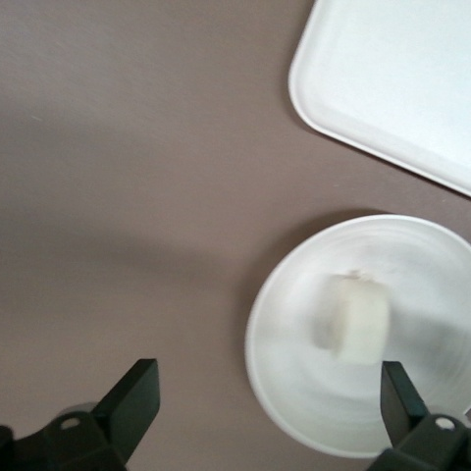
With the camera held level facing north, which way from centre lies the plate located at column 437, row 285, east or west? east
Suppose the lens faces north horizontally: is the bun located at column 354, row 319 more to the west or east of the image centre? east
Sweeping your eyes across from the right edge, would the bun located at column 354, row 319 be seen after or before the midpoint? before
